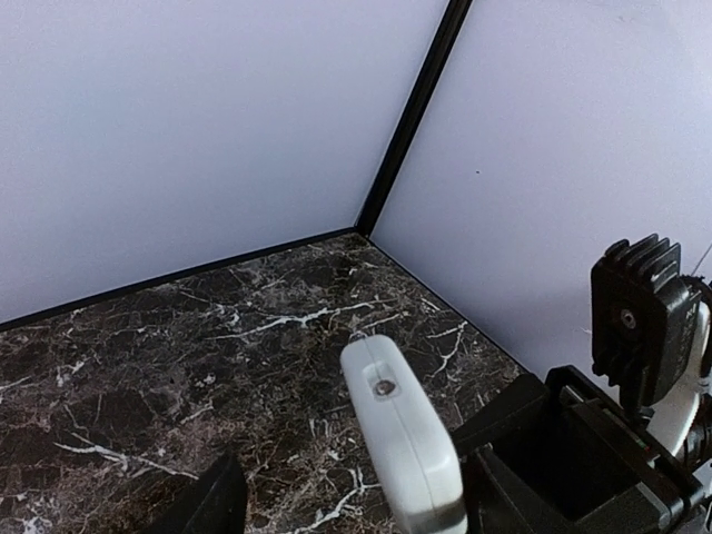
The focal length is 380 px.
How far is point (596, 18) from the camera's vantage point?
0.45 meters

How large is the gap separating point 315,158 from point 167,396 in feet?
1.45

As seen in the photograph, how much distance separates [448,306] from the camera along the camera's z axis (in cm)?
72.0

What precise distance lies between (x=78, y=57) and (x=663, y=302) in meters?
0.46

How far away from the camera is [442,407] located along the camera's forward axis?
491mm

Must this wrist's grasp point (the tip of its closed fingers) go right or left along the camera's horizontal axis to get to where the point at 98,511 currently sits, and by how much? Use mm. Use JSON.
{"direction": "left", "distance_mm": 225}

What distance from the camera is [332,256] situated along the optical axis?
27.45 inches

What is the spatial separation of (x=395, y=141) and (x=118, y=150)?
541 millimetres

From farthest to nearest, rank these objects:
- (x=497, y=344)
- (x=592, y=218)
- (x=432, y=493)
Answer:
(x=497, y=344), (x=592, y=218), (x=432, y=493)

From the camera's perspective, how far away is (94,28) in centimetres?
26.4

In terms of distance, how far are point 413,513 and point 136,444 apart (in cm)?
35.4

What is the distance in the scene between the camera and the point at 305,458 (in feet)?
1.22

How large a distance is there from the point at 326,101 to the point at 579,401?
21.54 inches

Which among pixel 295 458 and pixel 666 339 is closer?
pixel 666 339

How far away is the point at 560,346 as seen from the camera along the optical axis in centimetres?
63.1

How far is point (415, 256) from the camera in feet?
2.67

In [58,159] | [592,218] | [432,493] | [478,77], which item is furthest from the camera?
[478,77]

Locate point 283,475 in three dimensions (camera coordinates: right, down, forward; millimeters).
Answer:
(-65, 211, 348)

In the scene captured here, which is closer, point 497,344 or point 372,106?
point 372,106

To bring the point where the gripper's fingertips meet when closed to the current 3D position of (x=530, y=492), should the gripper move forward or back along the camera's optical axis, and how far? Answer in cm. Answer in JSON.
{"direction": "back", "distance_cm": 2.7}

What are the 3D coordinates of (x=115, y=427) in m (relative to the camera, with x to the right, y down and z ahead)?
(-0.236, 0.161, 0.316)

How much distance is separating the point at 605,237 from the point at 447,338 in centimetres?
32.5

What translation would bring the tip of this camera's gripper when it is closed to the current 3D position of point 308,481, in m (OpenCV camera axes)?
(-0.042, 0.164, 0.259)

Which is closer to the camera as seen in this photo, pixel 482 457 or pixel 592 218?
pixel 482 457

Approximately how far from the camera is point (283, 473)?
35.0 cm

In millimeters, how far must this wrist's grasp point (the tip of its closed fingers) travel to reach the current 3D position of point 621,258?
99

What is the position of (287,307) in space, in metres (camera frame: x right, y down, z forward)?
(-0.086, 0.056, 0.551)
